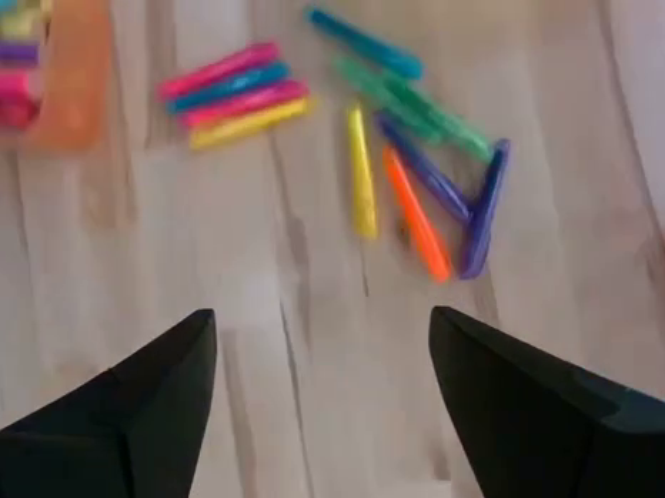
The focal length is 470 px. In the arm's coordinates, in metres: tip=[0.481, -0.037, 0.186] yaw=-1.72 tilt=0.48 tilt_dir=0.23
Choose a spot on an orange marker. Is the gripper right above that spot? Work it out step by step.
Orange marker: at (435, 254)
Where the gripper would land: (362, 306)
Offset right in the image ~ 0.045 m
Offset up in the image ~ 0.032 m
Image right, in the arm's axes = (cos(yaw), sin(yaw)) = (cos(-1.72), sin(-1.72)) = (-0.149, -0.989)
Image up, in the arm's axes = (-sin(yaw), cos(yaw)) = (0.989, -0.149)
Move = offset right * image right + offset up * image up = 0.045 * (-0.149, -0.989) + 0.032 * (0.989, -0.149) = (0.025, -0.049) m
Target = tip + move = (0.481, -0.037) + (0.025, -0.049) = (0.506, -0.086) m
Length of the move = sqrt(0.025**2 + (-0.049)**2) = 0.055 m
Lined up (within 0.02 m)? 0.055 >= 0.02, so no
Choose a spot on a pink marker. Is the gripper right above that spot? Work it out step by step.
Pink marker: at (260, 52)
Where the gripper would land: (362, 306)
Offset right in the image ~ -0.063 m
Offset up in the image ~ 0.166 m
Image right, in the arm's axes = (cos(yaw), sin(yaw)) = (cos(-1.72), sin(-1.72)) = (-0.149, -0.989)
Image up, in the arm's axes = (-sin(yaw), cos(yaw)) = (0.989, -0.149)
Move = offset right * image right + offset up * image up = -0.063 * (-0.149, -0.989) + 0.166 * (0.989, -0.149) = (0.174, 0.038) m
Target = tip + move = (0.481, -0.037) + (0.174, 0.038) = (0.655, 0.001) m
Length of the move = sqrt(0.174**2 + 0.038**2) = 0.178 m
Lined up (within 0.02 m)? 0.178 >= 0.02, so no
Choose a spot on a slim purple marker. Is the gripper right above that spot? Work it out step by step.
Slim purple marker: at (483, 213)
Where the gripper would land: (362, 306)
Offset right in the image ~ 0.073 m
Offset up in the image ~ 0.057 m
Image right, in the arm's axes = (cos(yaw), sin(yaw)) = (cos(-1.72), sin(-1.72)) = (-0.149, -0.989)
Image up, in the arm's axes = (-sin(yaw), cos(yaw)) = (0.989, -0.149)
Move = offset right * image right + offset up * image up = 0.073 * (-0.149, -0.989) + 0.057 * (0.989, -0.149) = (0.045, -0.081) m
Target = tip + move = (0.481, -0.037) + (0.045, -0.081) = (0.526, -0.118) m
Length of the move = sqrt(0.045**2 + (-0.081)**2) = 0.093 m
Lined up (within 0.02 m)? 0.093 >= 0.02, so no
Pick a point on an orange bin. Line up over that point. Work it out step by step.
Orange bin: at (67, 127)
Where the gripper would land: (362, 306)
Offset right in the image ~ -0.180 m
Offset up in the image ~ 0.113 m
Image right, in the arm's axes = (cos(yaw), sin(yaw)) = (cos(-1.72), sin(-1.72)) = (-0.149, -0.989)
Image up, in the arm's axes = (-sin(yaw), cos(yaw)) = (0.989, -0.149)
Move = offset right * image right + offset up * image up = -0.180 * (-0.149, -0.989) + 0.113 * (0.989, -0.149) = (0.139, 0.161) m
Target = tip + move = (0.481, -0.037) + (0.139, 0.161) = (0.620, 0.124) m
Length of the move = sqrt(0.139**2 + 0.161**2) = 0.213 m
Lined up before the move (within 0.02 m)? 0.213 >= 0.02, so no
